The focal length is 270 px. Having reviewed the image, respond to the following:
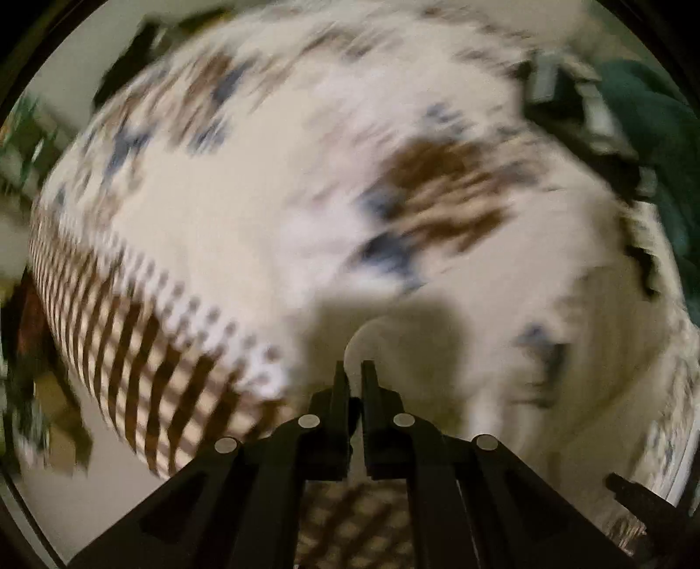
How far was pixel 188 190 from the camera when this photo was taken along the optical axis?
216 millimetres

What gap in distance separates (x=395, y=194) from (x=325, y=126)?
0.109 m

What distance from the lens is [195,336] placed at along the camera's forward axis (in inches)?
7.85

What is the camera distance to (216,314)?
0.661ft

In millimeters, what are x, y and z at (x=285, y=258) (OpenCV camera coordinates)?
(-52, -29, 209)

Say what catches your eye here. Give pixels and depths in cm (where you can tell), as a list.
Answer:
- garment (569,332)
- blanket (218,219): 21.0 cm

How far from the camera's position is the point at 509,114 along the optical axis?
0.925 feet

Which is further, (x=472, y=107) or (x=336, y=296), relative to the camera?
(x=472, y=107)

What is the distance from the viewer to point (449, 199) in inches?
9.04

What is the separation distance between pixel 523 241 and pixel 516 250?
0.053 feet

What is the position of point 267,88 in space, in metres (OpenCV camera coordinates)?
(-0.107, -0.264, 0.254)

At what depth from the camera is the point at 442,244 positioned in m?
0.216

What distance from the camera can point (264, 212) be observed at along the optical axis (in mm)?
214

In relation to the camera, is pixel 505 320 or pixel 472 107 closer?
pixel 505 320

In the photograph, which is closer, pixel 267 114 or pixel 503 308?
pixel 503 308

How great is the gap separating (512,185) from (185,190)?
34.9 cm

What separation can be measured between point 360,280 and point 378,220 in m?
0.055
